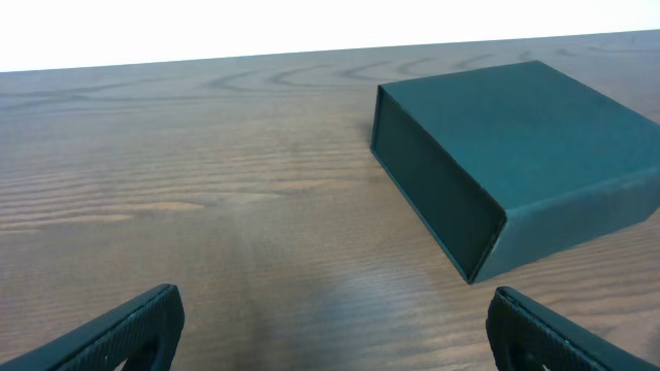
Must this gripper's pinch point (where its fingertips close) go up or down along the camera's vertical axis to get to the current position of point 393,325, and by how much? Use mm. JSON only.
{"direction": "down", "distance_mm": 65}

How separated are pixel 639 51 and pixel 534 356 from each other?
2.726 feet

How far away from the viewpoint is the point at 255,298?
0.249 metres

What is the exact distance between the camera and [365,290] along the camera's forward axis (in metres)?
0.256

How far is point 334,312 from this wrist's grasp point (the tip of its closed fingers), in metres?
0.159

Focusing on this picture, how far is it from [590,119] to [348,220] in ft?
0.754

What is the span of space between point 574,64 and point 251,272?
64.8 centimetres

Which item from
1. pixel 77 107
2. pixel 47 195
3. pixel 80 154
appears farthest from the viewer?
pixel 77 107

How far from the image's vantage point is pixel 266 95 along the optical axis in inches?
18.56

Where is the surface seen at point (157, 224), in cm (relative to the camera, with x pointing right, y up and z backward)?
(-15.7, -3.4, -29.8)

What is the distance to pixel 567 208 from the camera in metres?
0.229

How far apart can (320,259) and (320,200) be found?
0.067 m

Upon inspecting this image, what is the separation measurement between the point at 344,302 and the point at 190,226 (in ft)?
0.500

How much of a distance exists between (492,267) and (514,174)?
71 millimetres

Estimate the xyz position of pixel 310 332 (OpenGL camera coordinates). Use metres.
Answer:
(-0.015, -0.102, -0.232)

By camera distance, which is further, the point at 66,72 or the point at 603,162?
the point at 66,72

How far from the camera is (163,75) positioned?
50.9 cm

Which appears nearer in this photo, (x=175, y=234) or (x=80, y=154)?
(x=175, y=234)

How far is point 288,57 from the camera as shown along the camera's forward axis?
569mm

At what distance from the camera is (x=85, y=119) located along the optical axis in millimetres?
418

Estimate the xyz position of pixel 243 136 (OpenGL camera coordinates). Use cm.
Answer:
(-10.5, 5.8, -39.7)

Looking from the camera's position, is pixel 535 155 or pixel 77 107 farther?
pixel 77 107

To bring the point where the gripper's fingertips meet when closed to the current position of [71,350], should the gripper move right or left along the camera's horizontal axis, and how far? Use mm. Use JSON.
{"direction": "left", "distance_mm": 46}

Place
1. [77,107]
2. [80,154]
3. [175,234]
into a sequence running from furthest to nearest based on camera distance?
[77,107] > [80,154] > [175,234]

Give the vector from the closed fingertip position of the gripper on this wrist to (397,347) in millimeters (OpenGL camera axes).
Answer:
(45, -76, -131)

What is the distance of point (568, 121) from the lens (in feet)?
0.937

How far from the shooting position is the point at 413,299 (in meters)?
0.252
